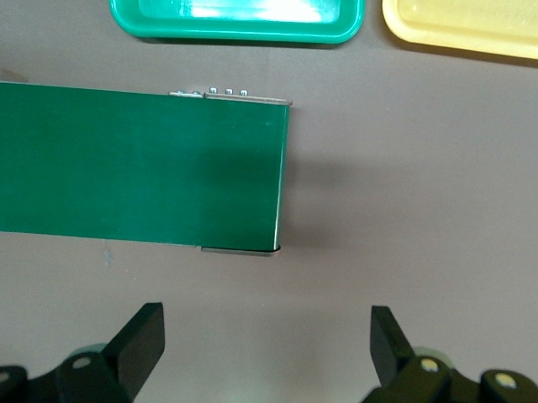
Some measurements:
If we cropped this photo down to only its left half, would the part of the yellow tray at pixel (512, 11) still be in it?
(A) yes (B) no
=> (B) no
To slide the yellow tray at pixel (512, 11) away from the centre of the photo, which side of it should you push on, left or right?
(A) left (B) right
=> (A) left
